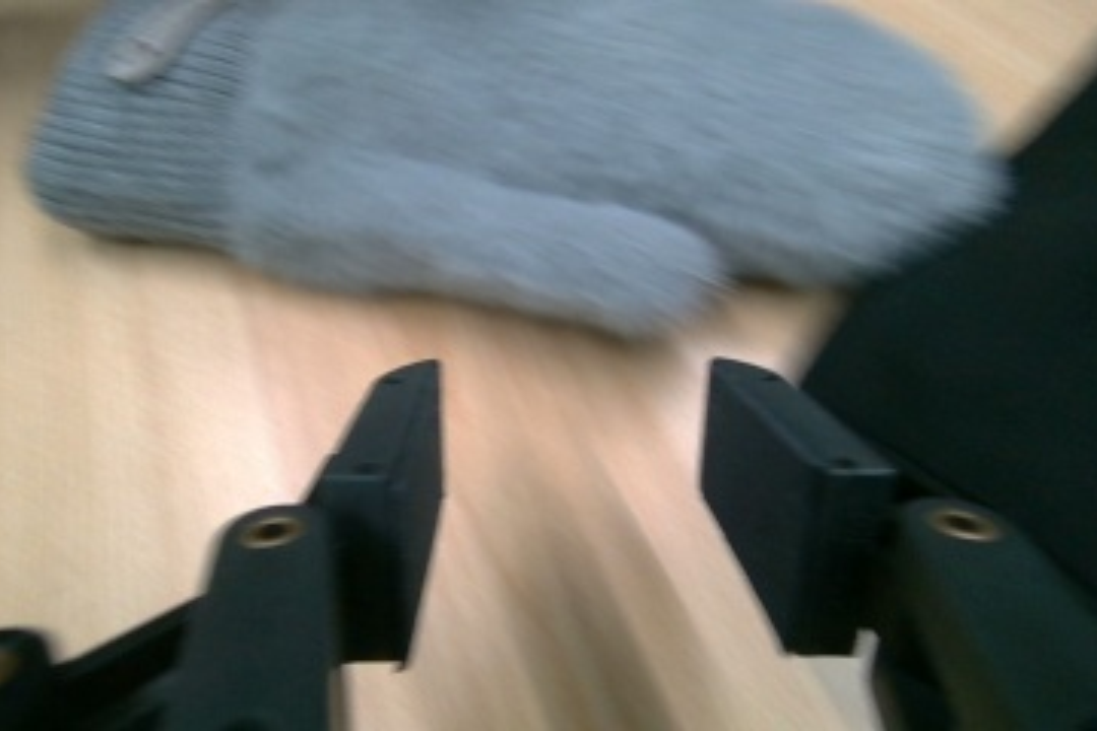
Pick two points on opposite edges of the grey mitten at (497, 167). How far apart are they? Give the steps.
Real size: about 23.4 cm
Endpoints: (31, 167), (997, 167)
Size in pixels = 997 - 31 = 966 px
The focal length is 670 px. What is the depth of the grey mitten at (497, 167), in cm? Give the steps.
Distance = focal length * real size / size in pixels = 670 * 23.4 / 966 = 16.2 cm
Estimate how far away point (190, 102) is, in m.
0.167
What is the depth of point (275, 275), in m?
0.167
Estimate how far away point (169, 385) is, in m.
0.155
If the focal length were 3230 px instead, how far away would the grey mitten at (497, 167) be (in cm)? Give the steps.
Distance = focal length * real size / size in pixels = 3230 * 23.4 / 966 = 78.2 cm
